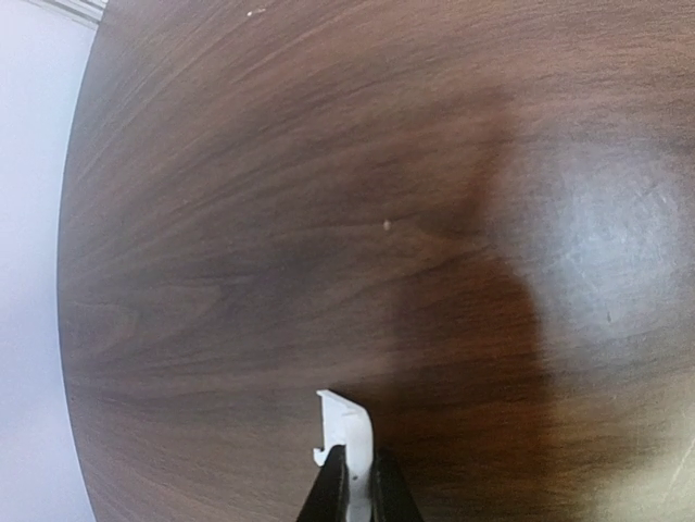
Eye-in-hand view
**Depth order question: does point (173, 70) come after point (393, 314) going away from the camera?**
yes

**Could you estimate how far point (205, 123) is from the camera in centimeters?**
15.6 centimeters from the camera.

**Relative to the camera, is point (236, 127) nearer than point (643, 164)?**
no

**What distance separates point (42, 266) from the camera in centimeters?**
Depth: 27.0 centimeters.

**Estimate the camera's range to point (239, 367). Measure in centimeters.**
Estimated at 13.4 centimeters.

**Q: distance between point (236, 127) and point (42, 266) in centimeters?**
~29.3 centimeters

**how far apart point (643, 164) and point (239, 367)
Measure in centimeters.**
Roughly 15.0 centimeters.

